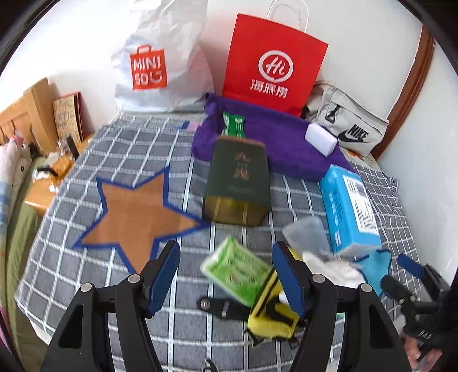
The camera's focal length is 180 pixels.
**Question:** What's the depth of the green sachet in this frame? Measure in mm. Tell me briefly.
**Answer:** 366 mm, roughly.

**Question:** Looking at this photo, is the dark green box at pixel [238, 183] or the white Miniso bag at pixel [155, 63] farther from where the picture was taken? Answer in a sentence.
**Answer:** The more distant is the white Miniso bag.

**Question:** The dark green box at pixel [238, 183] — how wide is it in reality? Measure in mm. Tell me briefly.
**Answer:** Approximately 76 mm.

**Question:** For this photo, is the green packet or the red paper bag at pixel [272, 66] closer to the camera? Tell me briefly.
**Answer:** Closer: the green packet

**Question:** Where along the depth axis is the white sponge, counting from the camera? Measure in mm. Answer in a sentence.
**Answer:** Its depth is about 372 mm.

